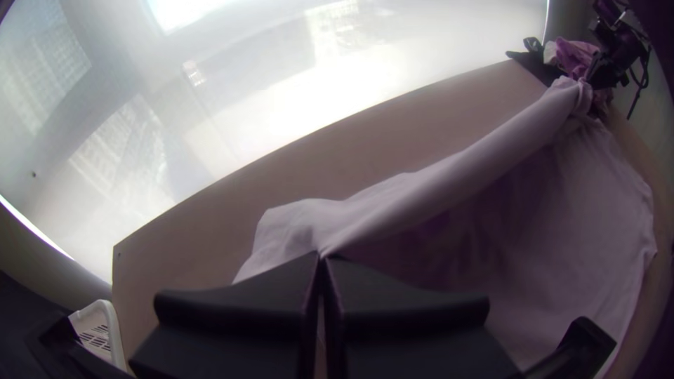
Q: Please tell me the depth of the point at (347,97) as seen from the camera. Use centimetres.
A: It's 44.8 centimetres away.
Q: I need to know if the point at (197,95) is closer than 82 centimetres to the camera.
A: Yep.
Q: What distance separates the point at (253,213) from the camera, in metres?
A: It's 0.274 metres away.
